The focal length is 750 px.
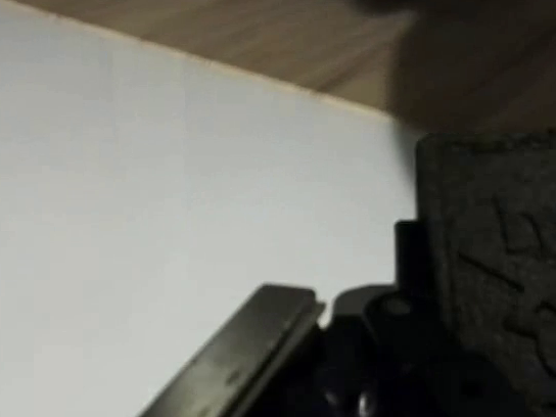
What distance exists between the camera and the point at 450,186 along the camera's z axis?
0.163 metres

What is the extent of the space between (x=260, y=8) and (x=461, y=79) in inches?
8.45

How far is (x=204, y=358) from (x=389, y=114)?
415 mm

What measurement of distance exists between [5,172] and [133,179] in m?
0.066

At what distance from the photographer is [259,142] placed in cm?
46.7

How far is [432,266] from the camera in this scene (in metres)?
0.143

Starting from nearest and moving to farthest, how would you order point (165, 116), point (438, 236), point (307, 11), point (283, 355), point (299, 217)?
point (283, 355) < point (438, 236) < point (299, 217) < point (165, 116) < point (307, 11)

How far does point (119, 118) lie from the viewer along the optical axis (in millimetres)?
490

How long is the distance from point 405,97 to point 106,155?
21.3 centimetres

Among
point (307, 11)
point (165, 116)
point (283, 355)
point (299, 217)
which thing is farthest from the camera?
point (307, 11)

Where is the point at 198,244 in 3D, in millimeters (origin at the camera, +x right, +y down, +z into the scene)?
(-37, 17, 377)

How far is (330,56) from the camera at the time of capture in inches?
23.51

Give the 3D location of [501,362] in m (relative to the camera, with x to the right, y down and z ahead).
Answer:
(0.040, 0.028, 0.132)

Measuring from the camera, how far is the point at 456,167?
16.6 cm

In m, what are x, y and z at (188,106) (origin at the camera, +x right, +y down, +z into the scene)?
(-0.057, -0.067, 0.509)

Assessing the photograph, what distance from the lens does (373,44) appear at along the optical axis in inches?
24.57

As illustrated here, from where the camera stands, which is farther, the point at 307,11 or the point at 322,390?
the point at 307,11

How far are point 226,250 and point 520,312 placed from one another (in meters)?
0.245

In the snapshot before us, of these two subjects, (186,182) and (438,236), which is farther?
(186,182)

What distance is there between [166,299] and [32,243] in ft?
0.251

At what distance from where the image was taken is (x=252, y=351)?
0.112 metres

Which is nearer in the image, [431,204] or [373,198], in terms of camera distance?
[431,204]

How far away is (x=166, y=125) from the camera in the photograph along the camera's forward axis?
0.484 metres
